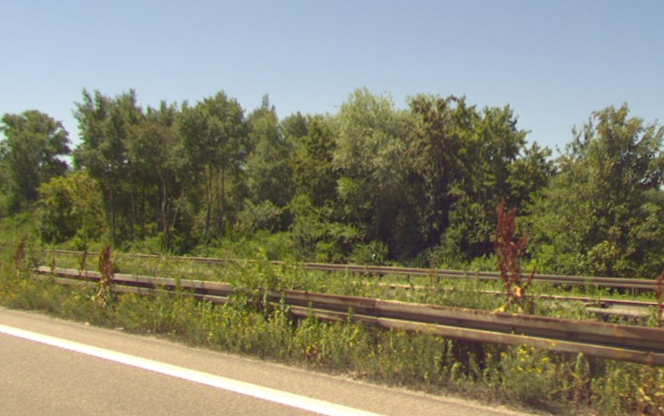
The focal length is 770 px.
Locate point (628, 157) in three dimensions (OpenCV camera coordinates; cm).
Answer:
(1285, -214, 3199)

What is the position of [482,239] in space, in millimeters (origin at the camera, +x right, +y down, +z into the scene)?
(7651, 1518, 38102)

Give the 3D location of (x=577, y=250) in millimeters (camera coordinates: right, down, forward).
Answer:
(10937, 1836, 33087)

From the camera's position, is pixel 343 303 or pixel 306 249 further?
pixel 306 249

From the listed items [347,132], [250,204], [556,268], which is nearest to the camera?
[556,268]

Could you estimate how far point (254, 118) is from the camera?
213 feet

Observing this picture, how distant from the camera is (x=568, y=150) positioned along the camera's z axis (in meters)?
38.9

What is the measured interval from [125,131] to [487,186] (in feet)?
122

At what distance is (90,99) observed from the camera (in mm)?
69192

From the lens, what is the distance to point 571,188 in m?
37.5

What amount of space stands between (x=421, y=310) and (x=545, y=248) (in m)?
27.8

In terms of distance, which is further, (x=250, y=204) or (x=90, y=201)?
(x=90, y=201)

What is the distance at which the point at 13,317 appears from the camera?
15244 mm

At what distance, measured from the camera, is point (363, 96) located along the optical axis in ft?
145

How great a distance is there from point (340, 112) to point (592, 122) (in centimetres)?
1612

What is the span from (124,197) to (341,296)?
6364 centimetres

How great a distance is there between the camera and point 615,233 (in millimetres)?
30744

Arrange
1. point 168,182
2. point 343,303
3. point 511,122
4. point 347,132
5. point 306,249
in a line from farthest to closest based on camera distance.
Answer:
point 168,182
point 306,249
point 347,132
point 511,122
point 343,303

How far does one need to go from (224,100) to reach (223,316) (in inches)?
2070

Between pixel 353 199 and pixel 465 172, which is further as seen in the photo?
pixel 353 199

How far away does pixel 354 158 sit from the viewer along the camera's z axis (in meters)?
43.8

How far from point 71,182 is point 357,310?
73610 mm

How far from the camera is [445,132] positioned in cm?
4080
